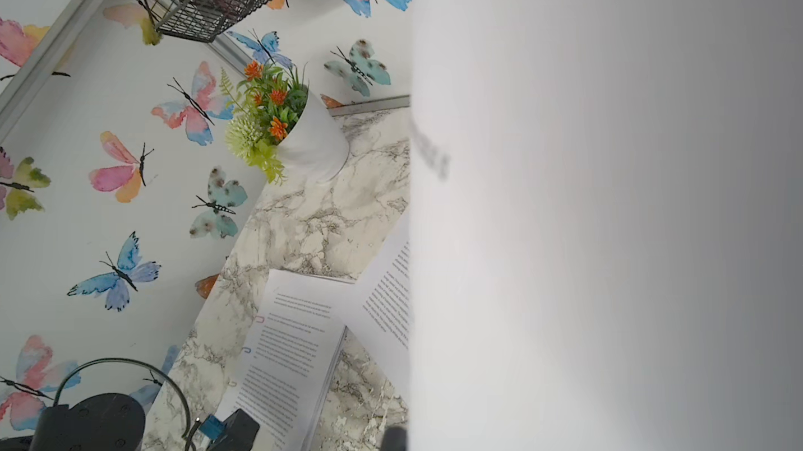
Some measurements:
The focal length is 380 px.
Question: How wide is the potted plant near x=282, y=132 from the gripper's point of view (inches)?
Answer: The width across the potted plant near x=282, y=132 works out to 6.2 inches.

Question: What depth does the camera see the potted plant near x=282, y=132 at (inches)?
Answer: The distance from the camera to the potted plant near x=282, y=132 comes out to 22.2 inches.

